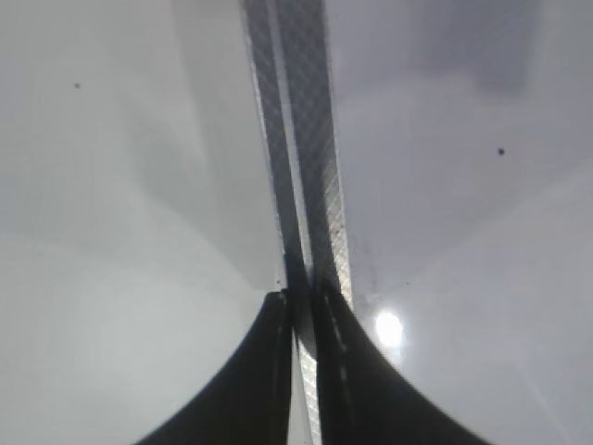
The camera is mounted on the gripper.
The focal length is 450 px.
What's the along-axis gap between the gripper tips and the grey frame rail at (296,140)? About 2.7 centimeters
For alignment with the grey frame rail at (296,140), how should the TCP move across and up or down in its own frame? Left by 0.2 centimeters, then up by 4.4 centimeters
